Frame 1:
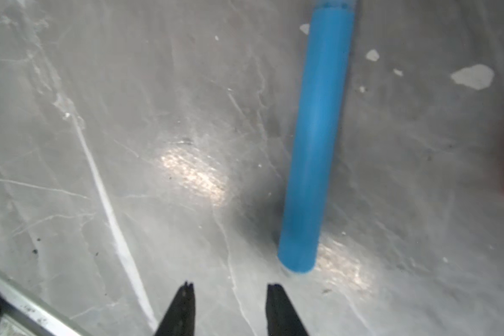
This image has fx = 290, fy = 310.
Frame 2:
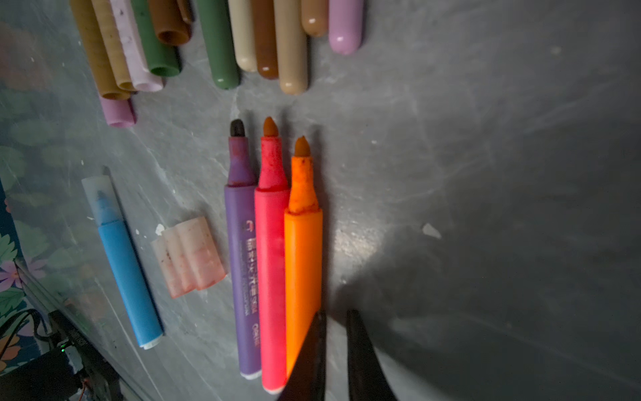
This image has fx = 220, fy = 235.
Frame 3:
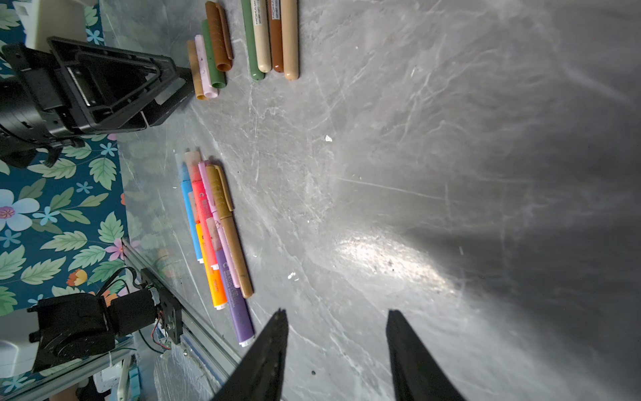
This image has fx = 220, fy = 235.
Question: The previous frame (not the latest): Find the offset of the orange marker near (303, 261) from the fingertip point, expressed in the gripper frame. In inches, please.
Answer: 0.4 inches to the left, 1.1 inches up and 0.2 inches forward.

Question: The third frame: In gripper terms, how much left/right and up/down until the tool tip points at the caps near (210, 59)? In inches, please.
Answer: That's 4.6 inches to the left and 3.9 inches up.

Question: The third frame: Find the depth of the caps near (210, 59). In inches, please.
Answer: 8.4 inches or so.

